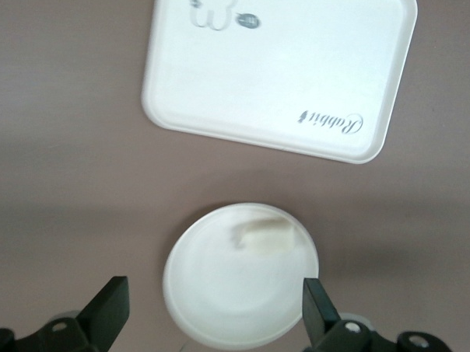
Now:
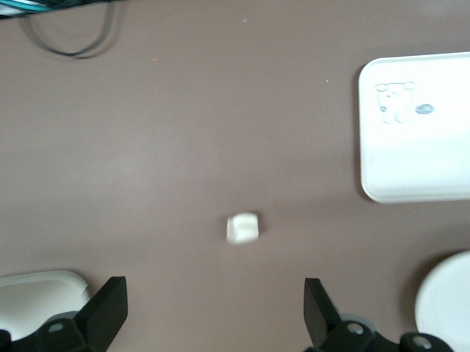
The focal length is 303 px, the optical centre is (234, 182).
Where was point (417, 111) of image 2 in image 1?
[238, 21]
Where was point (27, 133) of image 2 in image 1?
out of view
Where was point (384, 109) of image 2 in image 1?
[197, 4]
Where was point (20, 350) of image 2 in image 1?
on the gripper
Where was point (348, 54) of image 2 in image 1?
out of view
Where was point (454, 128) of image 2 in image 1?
[278, 58]
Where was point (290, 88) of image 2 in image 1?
out of view
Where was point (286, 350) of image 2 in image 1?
[4, 303]
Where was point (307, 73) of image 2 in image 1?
out of view
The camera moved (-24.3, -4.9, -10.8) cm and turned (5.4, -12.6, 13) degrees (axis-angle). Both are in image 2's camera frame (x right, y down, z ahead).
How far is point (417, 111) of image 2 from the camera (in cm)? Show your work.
In image 1: (238, 21)
Lens distortion: small
With the camera's turn undone = (238, 21) rotated by (-5.4, 12.6, -13) degrees = (271, 50)
Parallax in x = 271 − 417 = -146 px
Pixels from centre = 271 − 234 = 37 px
Depth = (focal length × move right − pixels from centre × move ahead) ÷ parallax = (303 × (-24.3) − 37 × (-10.8)) ÷ (-146) = (-7362.9 − (-399.6)) ÷ (-146) = -6963.3 ÷ (-146) = 47.7 cm
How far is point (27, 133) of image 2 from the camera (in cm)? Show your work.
In image 1: out of view, so can't triangulate
Estimated depth ≈ 50.0 cm
